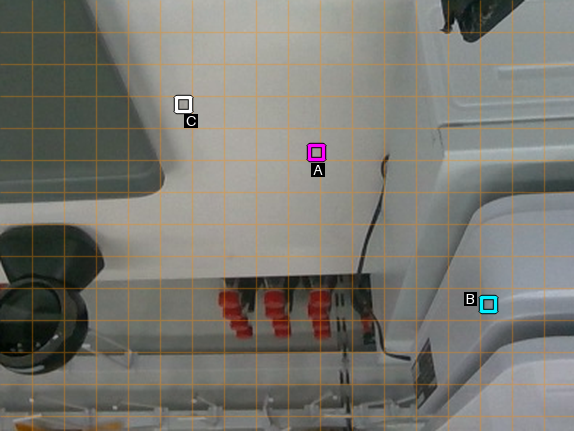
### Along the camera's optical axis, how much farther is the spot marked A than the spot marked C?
Approx. 6.2 centimetres

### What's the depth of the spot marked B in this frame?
Approx. 26.1 centimetres

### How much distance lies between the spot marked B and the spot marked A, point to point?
Approx. 23.5 centimetres

